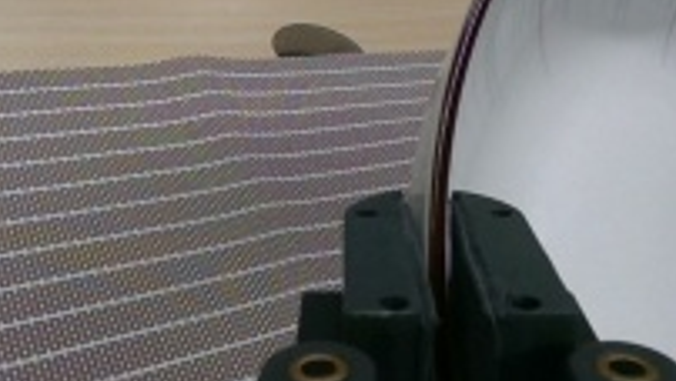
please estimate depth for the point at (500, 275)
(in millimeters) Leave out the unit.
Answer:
83
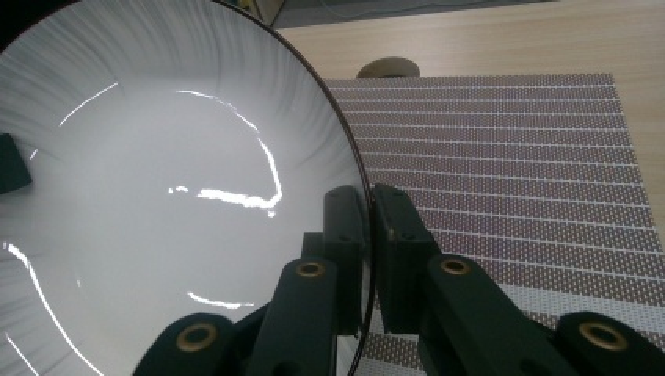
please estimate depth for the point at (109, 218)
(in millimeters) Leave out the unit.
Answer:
163
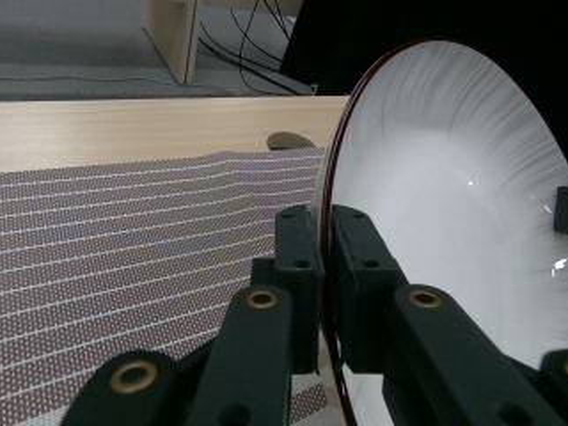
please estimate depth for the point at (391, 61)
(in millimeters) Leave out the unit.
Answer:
144
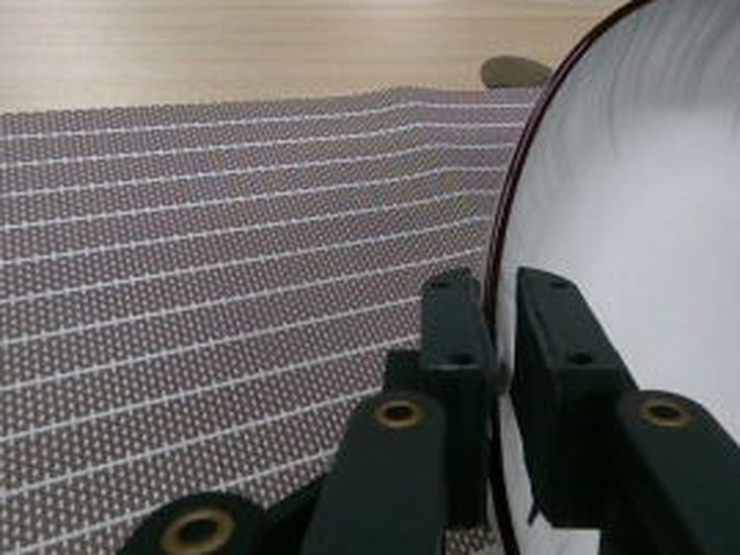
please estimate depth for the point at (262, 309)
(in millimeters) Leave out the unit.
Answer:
174
